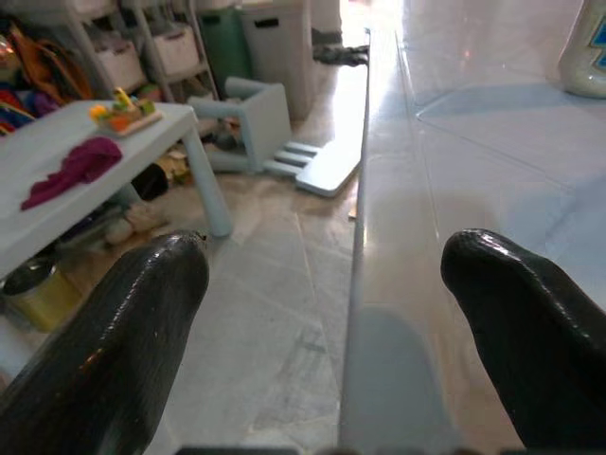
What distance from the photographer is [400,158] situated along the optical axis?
8.14 inches

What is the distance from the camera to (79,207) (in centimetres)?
78.4

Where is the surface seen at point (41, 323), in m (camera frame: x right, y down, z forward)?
(-0.698, 0.252, 1.007)

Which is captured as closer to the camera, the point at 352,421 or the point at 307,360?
the point at 352,421

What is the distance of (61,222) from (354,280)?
0.79 m

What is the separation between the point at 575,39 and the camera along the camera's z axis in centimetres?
22.2

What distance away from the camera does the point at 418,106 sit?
25.6 cm

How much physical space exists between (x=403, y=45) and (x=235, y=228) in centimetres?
97.3

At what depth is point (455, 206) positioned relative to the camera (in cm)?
17.1

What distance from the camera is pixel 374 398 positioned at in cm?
11.0

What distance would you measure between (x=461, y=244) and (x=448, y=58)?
0.967ft

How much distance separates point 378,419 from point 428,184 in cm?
11.7

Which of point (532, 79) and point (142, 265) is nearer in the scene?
point (142, 265)

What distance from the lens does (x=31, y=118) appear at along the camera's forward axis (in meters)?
1.12

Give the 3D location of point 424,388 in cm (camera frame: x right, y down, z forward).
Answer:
(3.4, 4.5, 10.7)

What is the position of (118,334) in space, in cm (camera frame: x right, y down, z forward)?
(-3.0, 1.7, 6.1)

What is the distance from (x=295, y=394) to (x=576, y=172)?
0.79 m

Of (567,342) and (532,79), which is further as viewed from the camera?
(532,79)

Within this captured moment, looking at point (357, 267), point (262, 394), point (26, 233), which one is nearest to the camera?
point (357, 267)

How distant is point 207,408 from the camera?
847 mm

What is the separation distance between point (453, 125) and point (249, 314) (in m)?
0.87

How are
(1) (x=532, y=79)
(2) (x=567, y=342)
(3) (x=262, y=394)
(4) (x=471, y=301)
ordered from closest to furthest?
1. (2) (x=567, y=342)
2. (4) (x=471, y=301)
3. (1) (x=532, y=79)
4. (3) (x=262, y=394)

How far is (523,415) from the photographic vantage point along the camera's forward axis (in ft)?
0.24
